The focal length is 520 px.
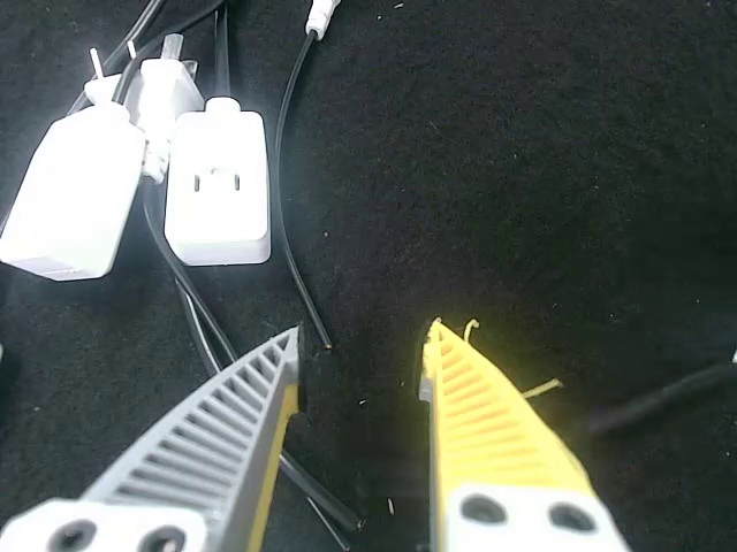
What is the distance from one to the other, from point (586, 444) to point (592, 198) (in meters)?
0.09

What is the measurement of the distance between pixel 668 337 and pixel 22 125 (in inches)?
9.57

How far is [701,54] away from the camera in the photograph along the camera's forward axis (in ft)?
0.78

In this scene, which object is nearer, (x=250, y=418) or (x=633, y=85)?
(x=250, y=418)

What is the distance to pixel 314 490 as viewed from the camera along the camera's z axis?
151mm

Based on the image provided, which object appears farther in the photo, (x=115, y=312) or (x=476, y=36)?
(x=476, y=36)

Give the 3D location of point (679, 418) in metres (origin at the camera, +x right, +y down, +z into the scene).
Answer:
(0.105, 0.048, 0.169)

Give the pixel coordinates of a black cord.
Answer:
[283, 235]

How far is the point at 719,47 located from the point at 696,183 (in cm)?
8.3

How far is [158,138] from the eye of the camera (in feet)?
0.56

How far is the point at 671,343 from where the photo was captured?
0.18 m

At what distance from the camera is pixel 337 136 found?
0.20 metres

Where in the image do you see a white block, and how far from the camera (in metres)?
[75,196], 0.153 metres

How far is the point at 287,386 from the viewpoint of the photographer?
11.3 cm

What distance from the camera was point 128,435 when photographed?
15.6cm

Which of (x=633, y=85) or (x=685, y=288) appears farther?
(x=633, y=85)

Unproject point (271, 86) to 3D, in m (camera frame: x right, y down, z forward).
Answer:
(-0.034, -0.074, 0.211)

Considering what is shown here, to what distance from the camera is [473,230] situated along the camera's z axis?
192 mm

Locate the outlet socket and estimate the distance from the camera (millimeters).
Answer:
(218, 185), 163 millimeters

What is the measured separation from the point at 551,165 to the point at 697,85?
8.6 cm
